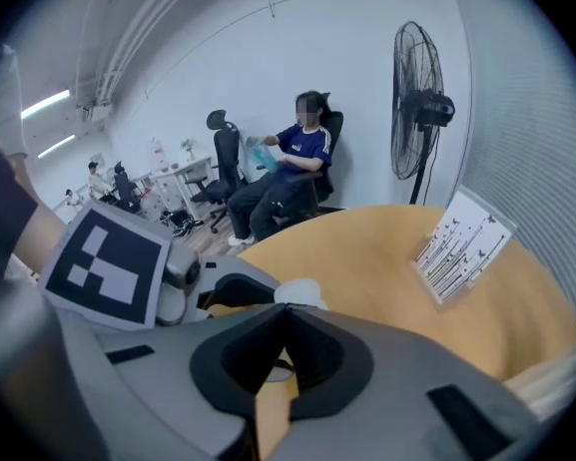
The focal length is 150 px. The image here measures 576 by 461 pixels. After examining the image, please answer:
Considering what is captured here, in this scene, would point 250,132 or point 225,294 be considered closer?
point 225,294

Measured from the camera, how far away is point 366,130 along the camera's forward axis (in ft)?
3.254

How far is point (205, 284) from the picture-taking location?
119mm

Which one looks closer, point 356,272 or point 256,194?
point 356,272

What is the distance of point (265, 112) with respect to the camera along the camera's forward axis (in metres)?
1.210

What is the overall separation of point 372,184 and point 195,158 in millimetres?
2275

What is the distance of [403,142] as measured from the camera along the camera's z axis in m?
0.671

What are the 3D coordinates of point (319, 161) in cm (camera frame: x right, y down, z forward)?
(21.0, -45.4, 92.2)

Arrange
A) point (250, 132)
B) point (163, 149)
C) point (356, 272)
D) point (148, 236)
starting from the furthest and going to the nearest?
point (163, 149), point (250, 132), point (356, 272), point (148, 236)

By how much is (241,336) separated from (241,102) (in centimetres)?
183.0

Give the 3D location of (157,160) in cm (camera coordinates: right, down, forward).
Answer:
(-226.3, -122.0, 196.1)

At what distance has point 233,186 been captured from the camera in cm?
144.3

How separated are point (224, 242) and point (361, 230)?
4.794 ft

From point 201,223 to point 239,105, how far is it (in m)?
1.490

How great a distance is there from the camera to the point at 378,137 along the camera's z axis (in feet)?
3.226

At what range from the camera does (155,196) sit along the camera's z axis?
1.924 meters

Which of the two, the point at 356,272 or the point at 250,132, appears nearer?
the point at 356,272

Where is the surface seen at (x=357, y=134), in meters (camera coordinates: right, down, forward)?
(0.572, -0.782, 1.040)

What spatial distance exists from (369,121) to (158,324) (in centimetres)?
145.4

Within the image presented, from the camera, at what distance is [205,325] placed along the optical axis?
6.1 centimetres

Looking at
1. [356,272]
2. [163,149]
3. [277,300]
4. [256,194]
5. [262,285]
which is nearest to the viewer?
[277,300]

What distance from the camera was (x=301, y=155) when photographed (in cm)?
102.0

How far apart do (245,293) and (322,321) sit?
0.109m
